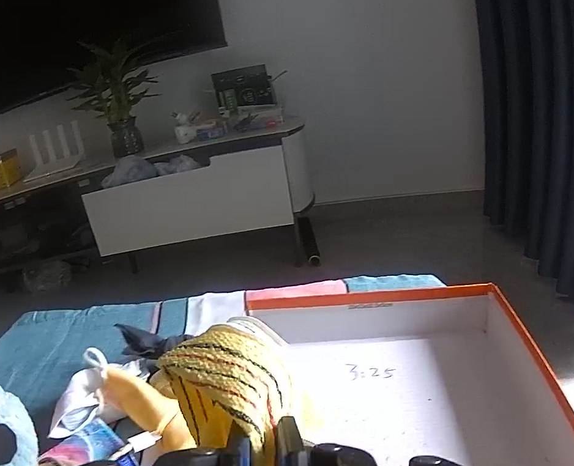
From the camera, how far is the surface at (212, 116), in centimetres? 142.8
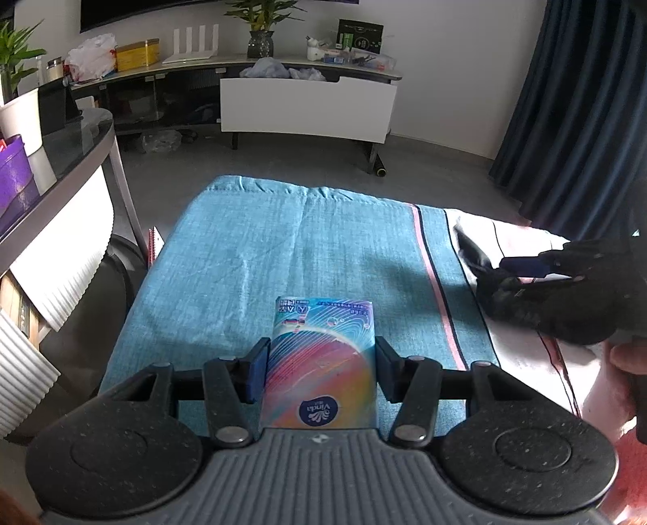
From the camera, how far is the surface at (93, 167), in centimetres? 29.4
